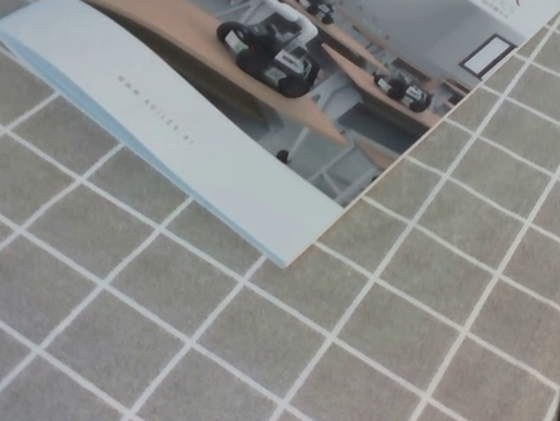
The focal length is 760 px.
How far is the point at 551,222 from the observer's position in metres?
0.399

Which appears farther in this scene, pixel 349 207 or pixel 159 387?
pixel 349 207

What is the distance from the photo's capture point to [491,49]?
472 millimetres

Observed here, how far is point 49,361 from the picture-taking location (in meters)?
0.327

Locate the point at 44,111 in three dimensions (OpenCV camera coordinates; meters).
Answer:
(-0.122, -0.051, 0.406)

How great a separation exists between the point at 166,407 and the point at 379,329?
0.102 m

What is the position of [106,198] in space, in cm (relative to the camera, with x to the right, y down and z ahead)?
(-8.5, -0.6, 37.8)

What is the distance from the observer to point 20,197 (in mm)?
374

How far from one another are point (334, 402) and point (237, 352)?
0.048 m

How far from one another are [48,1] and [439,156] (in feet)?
0.767

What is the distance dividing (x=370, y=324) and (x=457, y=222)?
3.12 inches

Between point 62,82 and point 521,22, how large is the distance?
11.35 inches

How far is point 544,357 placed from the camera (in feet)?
1.155

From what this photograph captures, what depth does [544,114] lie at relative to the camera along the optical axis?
0.447 metres

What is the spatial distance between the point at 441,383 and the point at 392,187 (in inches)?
4.35

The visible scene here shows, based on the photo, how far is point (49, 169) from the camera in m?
0.385

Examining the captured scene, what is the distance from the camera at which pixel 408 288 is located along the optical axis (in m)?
0.366

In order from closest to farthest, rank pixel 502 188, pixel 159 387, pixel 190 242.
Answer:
pixel 159 387, pixel 190 242, pixel 502 188

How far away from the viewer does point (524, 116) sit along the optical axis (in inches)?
17.48

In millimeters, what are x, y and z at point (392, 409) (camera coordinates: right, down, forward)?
(49, 86, 330)

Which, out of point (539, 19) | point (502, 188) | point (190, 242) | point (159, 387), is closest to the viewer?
point (159, 387)

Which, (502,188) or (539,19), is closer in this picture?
(502,188)

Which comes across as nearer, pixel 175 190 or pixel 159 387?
pixel 159 387
